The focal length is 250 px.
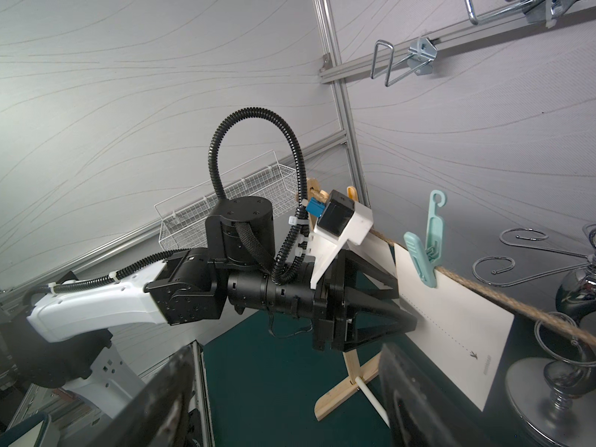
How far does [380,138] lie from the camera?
73.6cm

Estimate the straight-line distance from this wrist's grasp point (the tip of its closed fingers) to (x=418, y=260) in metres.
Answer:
0.156

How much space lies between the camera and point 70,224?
56.7 cm

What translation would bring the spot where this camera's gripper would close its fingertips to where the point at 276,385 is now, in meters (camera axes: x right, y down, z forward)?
(-0.051, 0.327, 0.536)

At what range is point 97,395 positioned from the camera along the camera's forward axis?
0.386 meters

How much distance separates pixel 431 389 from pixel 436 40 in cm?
55.2

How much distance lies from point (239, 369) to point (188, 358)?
703 millimetres

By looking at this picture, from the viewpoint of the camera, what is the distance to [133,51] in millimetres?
529

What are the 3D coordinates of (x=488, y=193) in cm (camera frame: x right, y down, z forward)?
(39.8, -5.8, 54.9)

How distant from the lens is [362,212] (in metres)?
0.238

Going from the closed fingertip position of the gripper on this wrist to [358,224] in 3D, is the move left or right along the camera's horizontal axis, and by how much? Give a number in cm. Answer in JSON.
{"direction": "right", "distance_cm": 5.9}

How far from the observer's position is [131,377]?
42.2cm

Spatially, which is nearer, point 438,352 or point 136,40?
point 438,352

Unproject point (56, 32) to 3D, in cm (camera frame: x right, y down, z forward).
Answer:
(-48.2, -35.5, 46.5)

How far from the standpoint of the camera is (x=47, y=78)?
47.8cm

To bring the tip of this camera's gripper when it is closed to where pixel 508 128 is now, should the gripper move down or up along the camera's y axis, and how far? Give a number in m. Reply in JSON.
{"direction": "up", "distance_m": 0.206}

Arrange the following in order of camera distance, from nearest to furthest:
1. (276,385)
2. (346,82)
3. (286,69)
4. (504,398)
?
(504,398) → (276,385) → (286,69) → (346,82)

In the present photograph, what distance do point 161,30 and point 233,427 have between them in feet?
2.819

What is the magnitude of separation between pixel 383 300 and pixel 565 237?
0.422m

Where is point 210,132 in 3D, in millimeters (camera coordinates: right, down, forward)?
(-233, -227, 651)

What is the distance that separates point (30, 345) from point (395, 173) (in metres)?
0.819

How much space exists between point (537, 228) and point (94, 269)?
98.4 cm

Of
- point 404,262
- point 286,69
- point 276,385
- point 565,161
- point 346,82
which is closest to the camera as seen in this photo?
point 404,262

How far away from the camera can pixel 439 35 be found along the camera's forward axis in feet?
1.444

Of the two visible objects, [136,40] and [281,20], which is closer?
[136,40]

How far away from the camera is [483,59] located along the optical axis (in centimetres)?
44.3

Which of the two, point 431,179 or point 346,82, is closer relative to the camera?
point 431,179
